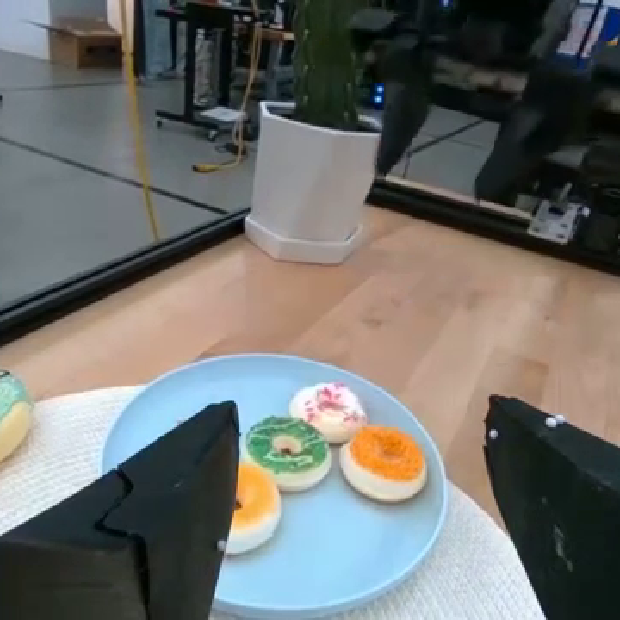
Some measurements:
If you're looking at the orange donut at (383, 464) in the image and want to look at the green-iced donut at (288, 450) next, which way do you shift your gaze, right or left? Left
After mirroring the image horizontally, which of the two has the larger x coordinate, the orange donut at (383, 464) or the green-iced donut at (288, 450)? The green-iced donut
